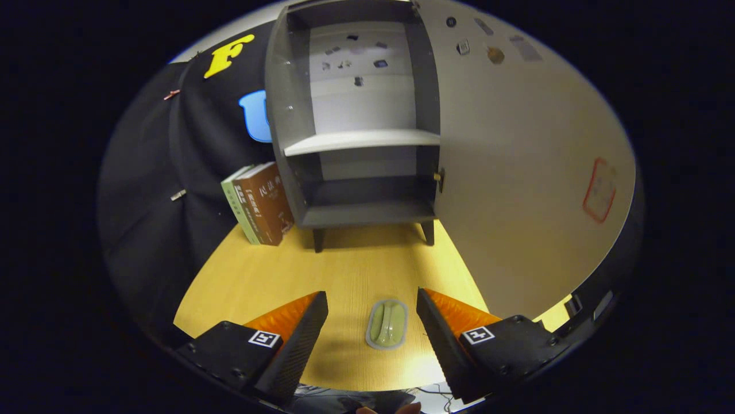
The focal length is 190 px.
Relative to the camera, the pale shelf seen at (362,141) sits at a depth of 356 mm.
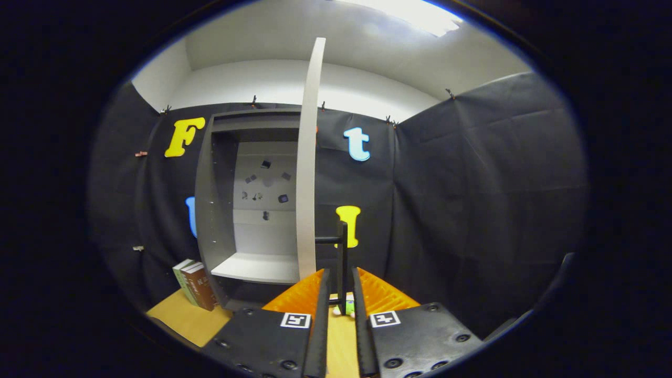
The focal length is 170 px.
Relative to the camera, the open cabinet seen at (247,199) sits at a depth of 693 mm.
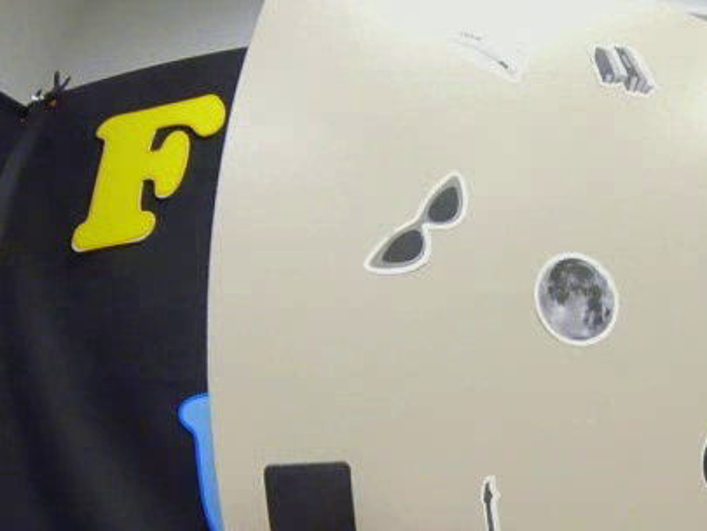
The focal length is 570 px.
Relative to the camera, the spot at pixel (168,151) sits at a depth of 960 mm.
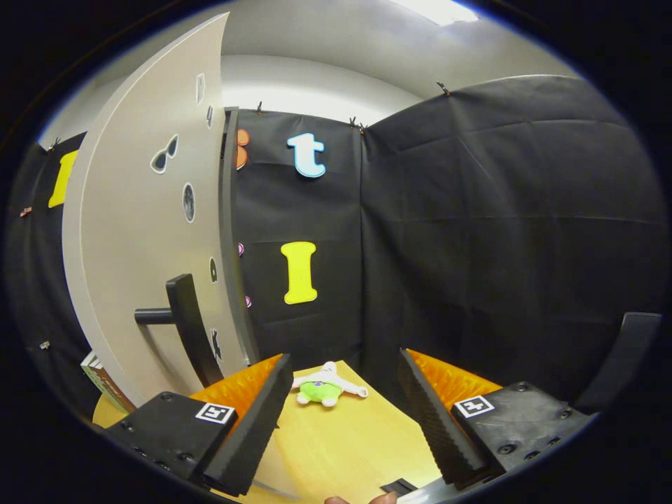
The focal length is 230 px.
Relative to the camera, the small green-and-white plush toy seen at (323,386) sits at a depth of 467 mm.
